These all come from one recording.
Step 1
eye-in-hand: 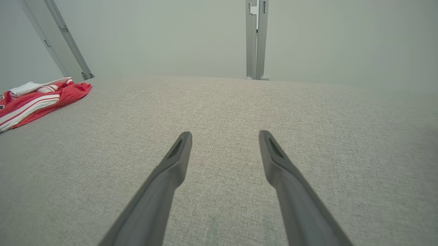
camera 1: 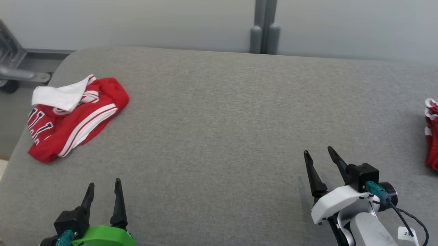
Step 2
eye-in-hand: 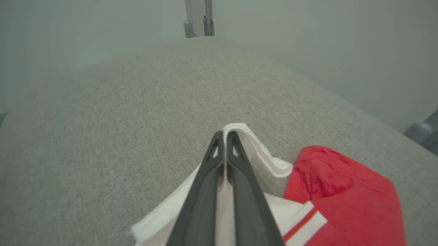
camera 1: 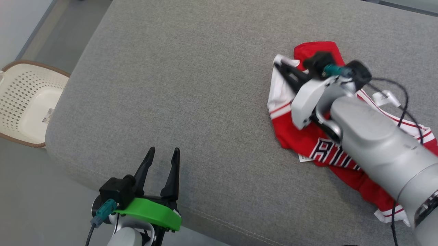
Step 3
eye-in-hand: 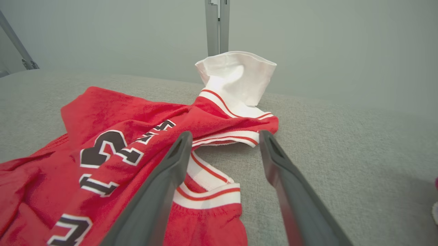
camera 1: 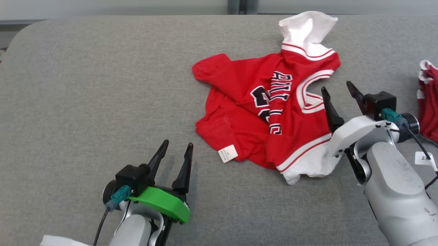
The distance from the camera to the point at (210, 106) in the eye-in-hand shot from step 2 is 0.225 m.
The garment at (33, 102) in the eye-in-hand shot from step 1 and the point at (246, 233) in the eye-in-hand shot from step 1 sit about 0.494 m from each other.
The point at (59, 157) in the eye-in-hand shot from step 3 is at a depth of 0.177 m.
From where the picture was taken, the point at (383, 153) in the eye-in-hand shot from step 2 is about 0.175 m away.
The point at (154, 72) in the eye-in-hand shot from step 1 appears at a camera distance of 0.860 m.
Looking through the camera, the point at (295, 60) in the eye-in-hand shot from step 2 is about 0.592 m away.
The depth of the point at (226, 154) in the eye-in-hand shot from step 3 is 0.198 m.
